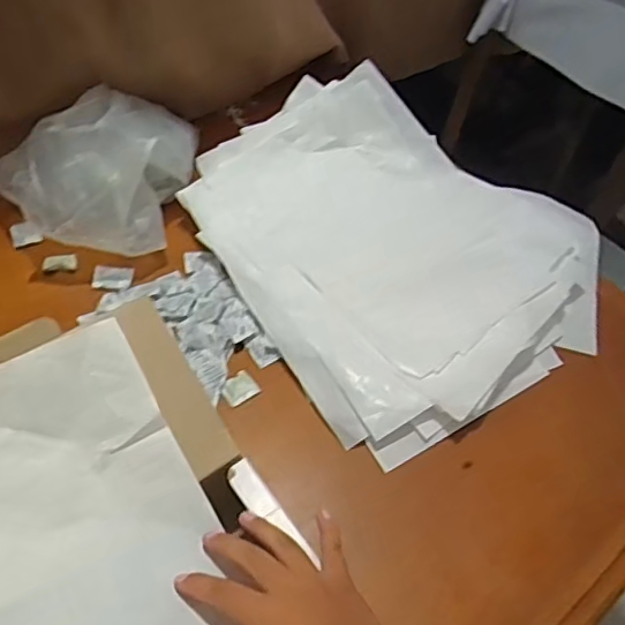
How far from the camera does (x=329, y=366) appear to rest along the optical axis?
64.5 cm

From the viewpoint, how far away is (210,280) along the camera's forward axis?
717 mm

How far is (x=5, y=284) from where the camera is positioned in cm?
70.3

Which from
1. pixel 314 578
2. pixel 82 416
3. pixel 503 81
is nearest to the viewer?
pixel 314 578

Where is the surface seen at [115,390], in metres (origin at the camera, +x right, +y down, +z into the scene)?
(-0.143, 0.056, 0.477)

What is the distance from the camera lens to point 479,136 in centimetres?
172.4

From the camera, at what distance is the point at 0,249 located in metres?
0.728

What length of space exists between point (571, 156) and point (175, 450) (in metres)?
1.352

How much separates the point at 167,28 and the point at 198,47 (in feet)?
0.180

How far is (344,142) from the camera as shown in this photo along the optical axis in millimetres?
800

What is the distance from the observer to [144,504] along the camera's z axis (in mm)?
461

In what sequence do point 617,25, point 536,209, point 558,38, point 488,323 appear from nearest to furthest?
point 488,323 < point 536,209 < point 617,25 < point 558,38

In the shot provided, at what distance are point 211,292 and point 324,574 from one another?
36.0 centimetres

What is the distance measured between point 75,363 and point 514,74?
4.521 ft

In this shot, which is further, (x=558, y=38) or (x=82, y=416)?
(x=558, y=38)

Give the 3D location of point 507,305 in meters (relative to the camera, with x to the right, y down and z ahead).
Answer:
(0.205, -0.008, 0.688)

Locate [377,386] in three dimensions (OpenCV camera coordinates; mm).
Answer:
(63, 72, 637)

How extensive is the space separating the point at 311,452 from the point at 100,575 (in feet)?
0.781

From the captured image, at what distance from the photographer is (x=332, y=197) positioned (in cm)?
76.6

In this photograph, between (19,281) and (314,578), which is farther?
(19,281)

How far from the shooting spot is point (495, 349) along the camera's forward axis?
648 millimetres

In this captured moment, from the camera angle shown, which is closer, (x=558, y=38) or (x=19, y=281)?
(x=19, y=281)

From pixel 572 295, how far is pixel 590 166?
0.911 metres
